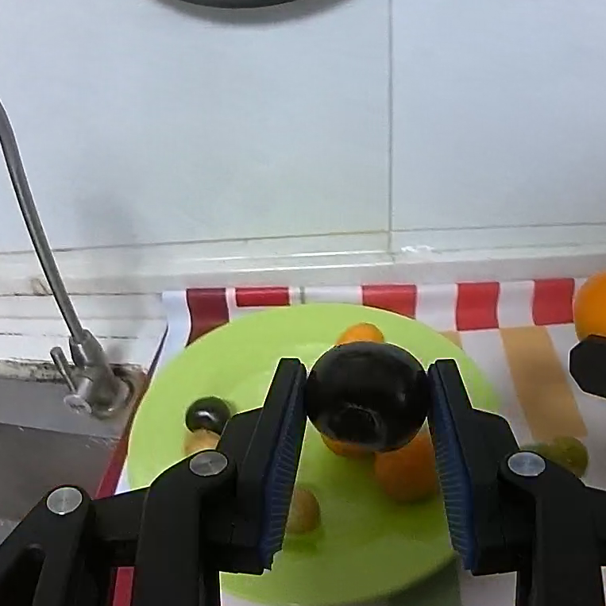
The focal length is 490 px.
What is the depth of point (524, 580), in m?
0.06
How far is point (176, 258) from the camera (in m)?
0.36
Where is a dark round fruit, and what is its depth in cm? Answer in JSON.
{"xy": [364, 391], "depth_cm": 10.7}
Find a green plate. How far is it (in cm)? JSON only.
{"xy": [373, 546], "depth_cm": 20.6}
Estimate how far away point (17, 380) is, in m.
0.32
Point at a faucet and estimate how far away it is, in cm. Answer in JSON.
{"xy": [100, 391], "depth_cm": 29.5}
